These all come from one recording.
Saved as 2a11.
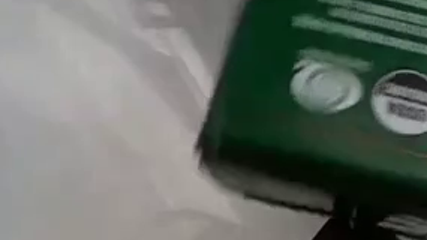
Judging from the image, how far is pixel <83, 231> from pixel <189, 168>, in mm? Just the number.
36

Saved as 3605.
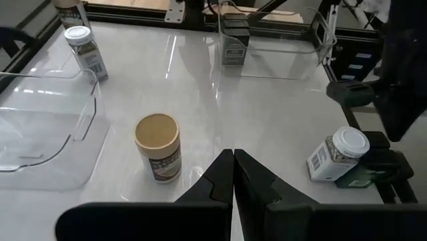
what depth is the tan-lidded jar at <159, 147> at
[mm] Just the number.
263

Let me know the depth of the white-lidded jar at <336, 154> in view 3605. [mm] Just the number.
297

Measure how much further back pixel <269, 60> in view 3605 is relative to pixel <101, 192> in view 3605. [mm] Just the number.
164

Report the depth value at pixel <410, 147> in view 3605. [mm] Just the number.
1523

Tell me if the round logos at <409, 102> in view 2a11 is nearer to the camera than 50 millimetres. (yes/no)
no

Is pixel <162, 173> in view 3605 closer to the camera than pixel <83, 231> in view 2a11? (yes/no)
no

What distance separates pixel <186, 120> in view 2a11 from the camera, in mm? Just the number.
144

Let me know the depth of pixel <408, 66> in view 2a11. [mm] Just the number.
93

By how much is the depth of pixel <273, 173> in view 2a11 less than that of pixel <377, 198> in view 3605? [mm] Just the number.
270

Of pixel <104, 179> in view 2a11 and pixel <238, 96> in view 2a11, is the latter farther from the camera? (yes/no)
no

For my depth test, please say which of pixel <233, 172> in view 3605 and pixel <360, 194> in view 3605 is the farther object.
pixel <360, 194> in view 3605

